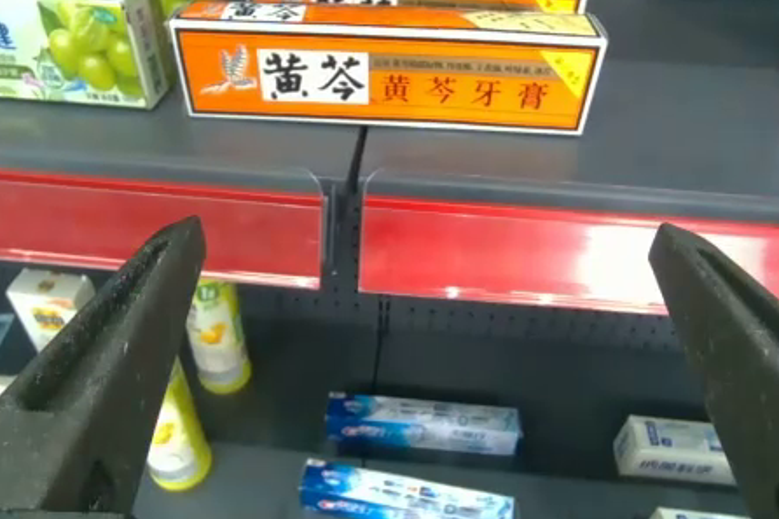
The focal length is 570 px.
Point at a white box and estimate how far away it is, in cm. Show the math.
Location: (668, 448)
Edge pixels: (672, 478), (678, 421)
Span in pixels = √((678 − 672)² + (478 − 421)²) = 57 px
Actual span ≈ 6.0 cm
Depth = focal length × actual span ÷ span in pixels = 570 × 6.0 ÷ 57 = 60.0 cm
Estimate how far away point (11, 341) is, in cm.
67.2
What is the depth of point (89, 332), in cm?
9.1
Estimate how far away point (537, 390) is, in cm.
65.3
